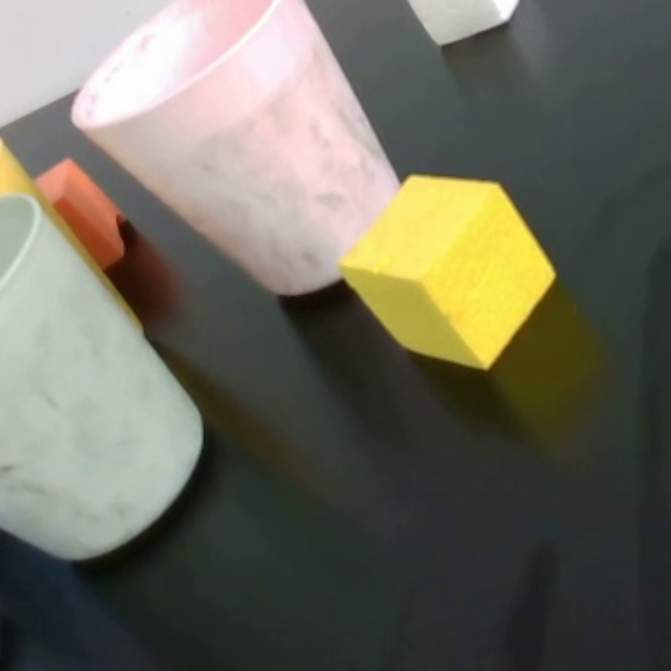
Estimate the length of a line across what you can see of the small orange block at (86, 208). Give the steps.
Real span ≈ 5.0 cm
Edge pixels: (53, 167), (123, 255)
Span in the image = sqrt((123 - 53)^2 + (255 - 167)^2) = 112 px
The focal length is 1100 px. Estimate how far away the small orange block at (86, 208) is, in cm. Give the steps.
Depth = focal length * real span / span in the image = 1100 * 5.0 / 112 = 49.1 cm
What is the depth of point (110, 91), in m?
0.356
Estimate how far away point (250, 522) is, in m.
0.298
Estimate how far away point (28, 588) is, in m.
0.326
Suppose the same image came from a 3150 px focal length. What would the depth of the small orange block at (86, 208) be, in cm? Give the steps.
Depth = focal length * real span / span in the image = 3150 * 5.0 / 112 = 140.6 cm
